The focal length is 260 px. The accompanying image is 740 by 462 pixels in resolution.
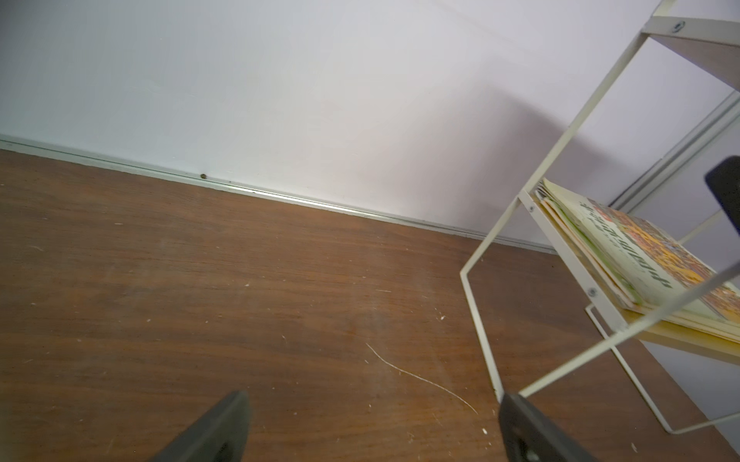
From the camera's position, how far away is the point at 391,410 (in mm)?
262

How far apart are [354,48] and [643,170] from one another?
637 mm

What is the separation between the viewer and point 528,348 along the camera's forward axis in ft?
1.246

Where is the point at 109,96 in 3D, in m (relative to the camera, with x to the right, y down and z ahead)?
(-0.333, -0.174, 0.331)

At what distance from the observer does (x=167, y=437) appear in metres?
0.196

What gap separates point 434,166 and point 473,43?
171 millimetres

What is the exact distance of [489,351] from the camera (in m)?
0.348

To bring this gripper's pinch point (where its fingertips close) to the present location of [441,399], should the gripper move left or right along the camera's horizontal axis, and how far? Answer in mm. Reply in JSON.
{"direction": "right", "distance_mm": 79}

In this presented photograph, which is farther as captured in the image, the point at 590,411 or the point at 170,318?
the point at 590,411

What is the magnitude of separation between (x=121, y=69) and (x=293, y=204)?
10.00 inches

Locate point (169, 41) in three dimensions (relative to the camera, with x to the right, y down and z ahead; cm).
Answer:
(-23.7, -22.2, 30.6)

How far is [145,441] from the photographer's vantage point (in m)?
0.191

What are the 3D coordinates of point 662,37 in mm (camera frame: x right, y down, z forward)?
(250, -164, 222)

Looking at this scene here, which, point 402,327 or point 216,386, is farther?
point 402,327

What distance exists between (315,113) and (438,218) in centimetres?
30.8

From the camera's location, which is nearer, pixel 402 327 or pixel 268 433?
pixel 268 433

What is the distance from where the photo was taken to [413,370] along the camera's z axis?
29.9 centimetres

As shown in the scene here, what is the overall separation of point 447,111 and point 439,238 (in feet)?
0.686

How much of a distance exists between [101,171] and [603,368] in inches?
30.96

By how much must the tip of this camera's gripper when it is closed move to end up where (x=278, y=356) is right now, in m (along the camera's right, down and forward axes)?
(-0.093, 0.059, 0.168)

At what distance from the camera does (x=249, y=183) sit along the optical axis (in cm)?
43.3

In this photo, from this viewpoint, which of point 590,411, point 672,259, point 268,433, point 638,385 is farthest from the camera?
point 638,385

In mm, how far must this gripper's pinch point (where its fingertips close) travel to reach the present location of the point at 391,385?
208

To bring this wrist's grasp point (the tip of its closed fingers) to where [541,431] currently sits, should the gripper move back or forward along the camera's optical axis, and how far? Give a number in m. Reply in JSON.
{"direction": "back", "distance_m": 0.026}

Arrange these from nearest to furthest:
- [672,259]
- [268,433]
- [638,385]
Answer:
[268,433], [672,259], [638,385]

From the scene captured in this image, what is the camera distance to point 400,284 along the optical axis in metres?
0.386

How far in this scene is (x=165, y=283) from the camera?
10.86 inches
